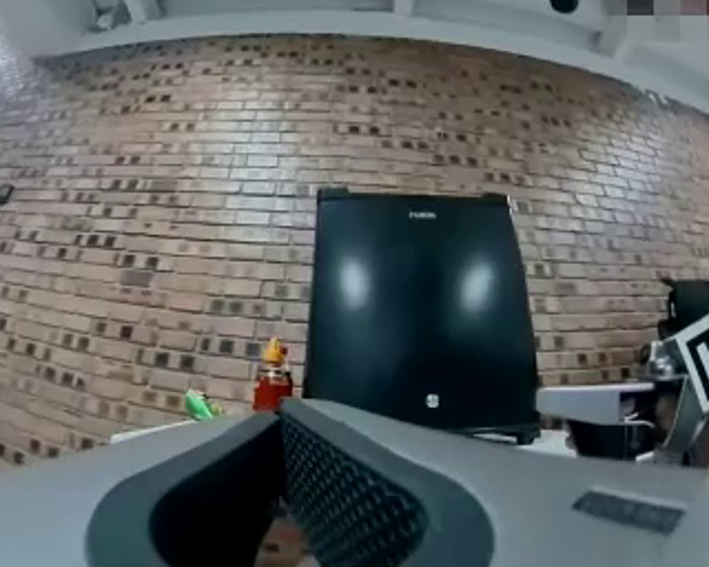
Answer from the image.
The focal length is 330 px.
<question>For this image, determine the depth of the surface at (479,102).
A: 28.3 centimetres
B: 62.0 centimetres
C: 135.7 centimetres
D: 12.9 centimetres</question>
<answer>C: 135.7 centimetres</answer>
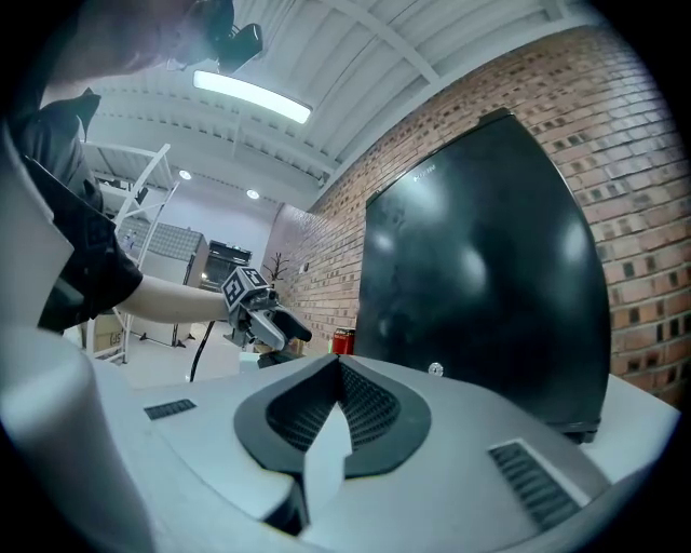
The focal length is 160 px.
<question>For this image, determine the depth of the surface at (287,251).
A: 29.4 centimetres
B: 62.7 centimetres
C: 133.4 centimetres
D: 284.2 centimetres</question>
<answer>D: 284.2 centimetres</answer>
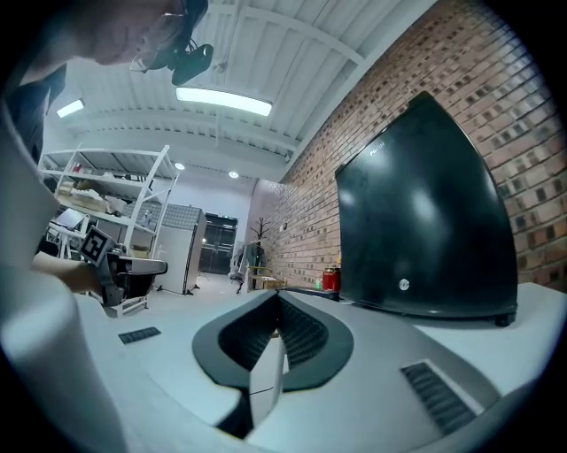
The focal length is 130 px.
<question>For this image, determine the depth of the surface at (290,144).
A: 201.8 centimetres
B: 473.3 centimetres
C: 309.1 centimetres</question>
<answer>A: 201.8 centimetres</answer>
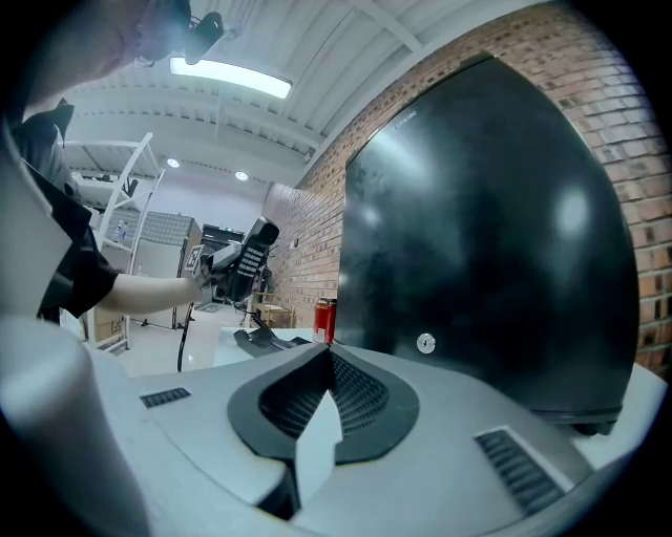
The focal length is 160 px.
<question>For this image, determine the depth of the surface at (237,145).
A: 75.6 centimetres
B: 109.8 centimetres
C: 159.5 centimetres</question>
<answer>C: 159.5 centimetres</answer>
